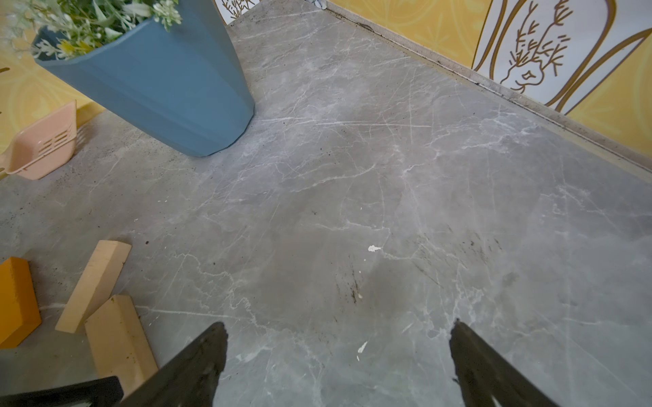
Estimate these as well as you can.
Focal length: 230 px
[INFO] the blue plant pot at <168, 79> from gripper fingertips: 209 mm
